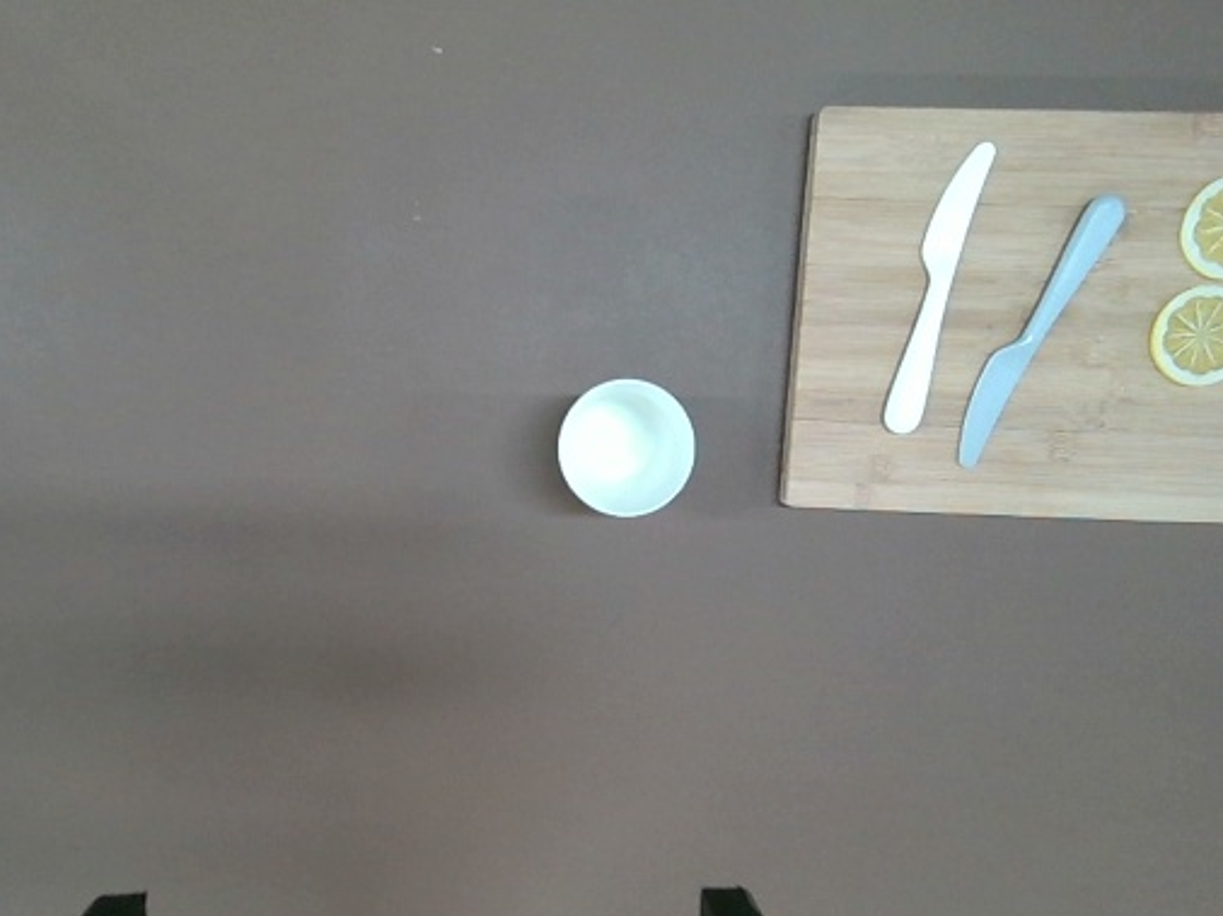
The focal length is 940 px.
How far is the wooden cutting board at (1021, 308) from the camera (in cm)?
56.4
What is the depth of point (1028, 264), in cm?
56.4
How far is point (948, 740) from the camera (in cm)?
62.9
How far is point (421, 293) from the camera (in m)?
0.59
